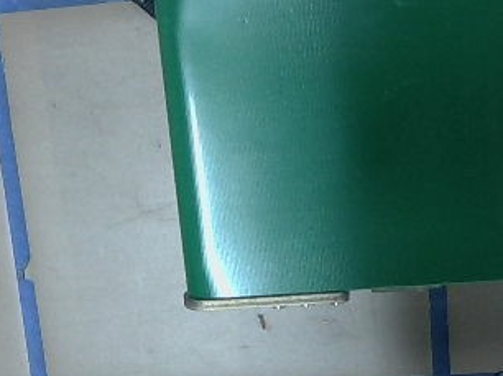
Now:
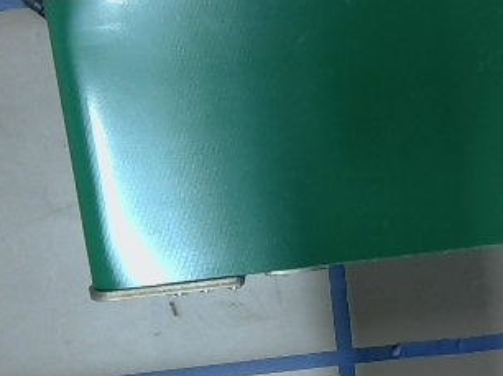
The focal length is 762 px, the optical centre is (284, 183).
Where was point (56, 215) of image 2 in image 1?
[146, 220]
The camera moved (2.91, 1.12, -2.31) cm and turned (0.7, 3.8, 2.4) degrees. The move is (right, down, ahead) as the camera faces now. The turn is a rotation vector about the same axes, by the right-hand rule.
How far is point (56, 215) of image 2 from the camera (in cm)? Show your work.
Same point in image 1: (146, 220)
Lens distortion: small
Corrected for the turn = (146, 220) rotated by (-0.7, -3.8, -2.4) degrees = (95, 237)
Shift in x = 95 - 56 = 39 px
Pixels from centre = 95 - 284 = -189 px
Depth = (focal length · move right - pixels from centre · move ahead) / shift = (762 · 2.91 - (-189) · (-2.31)) / 39 = (2217.42 - 436.59) / 39 = 1780.83 / 39 = 45.7 cm
